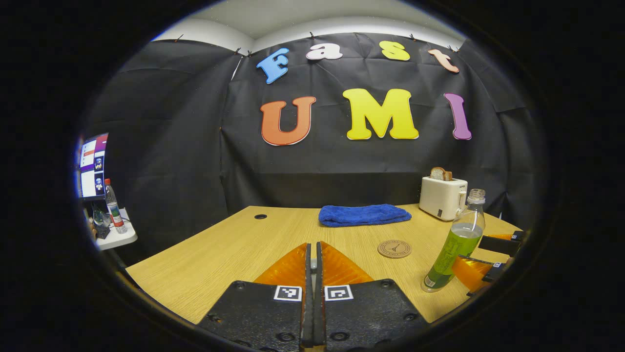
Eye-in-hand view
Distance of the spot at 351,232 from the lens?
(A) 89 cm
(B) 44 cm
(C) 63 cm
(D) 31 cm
B
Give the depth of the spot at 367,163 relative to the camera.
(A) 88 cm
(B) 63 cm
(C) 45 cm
B
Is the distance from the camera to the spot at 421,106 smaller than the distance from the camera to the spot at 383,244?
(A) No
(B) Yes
A
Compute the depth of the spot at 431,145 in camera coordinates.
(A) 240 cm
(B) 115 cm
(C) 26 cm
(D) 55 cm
D
